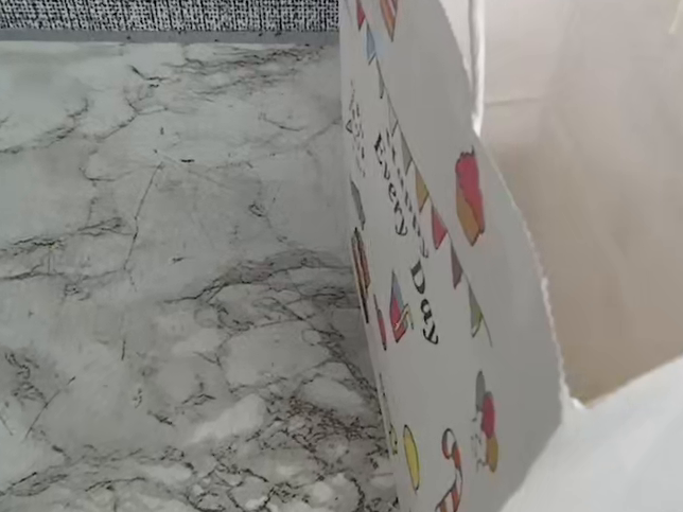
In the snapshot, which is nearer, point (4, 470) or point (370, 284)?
point (370, 284)

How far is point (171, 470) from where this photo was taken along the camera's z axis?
0.388m

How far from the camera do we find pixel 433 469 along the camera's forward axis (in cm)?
25.8

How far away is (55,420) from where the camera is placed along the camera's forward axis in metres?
0.402

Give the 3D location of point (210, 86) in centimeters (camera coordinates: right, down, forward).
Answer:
(-9.4, -11.8, 52.6)

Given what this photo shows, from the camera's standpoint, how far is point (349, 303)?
433 millimetres

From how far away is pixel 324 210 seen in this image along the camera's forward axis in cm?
46.9

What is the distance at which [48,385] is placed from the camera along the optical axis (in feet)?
1.351

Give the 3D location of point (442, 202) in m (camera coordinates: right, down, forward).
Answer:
(0.028, -0.013, 0.187)

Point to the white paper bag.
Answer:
(659, 113)

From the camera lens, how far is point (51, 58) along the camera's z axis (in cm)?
53.8

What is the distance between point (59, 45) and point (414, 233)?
1.399ft

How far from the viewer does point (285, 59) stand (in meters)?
0.539

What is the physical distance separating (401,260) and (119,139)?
0.317 m

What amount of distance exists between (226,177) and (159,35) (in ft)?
0.476

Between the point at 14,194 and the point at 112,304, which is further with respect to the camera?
the point at 14,194

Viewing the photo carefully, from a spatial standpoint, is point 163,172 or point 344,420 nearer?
point 344,420

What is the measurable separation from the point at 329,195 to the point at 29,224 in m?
0.192
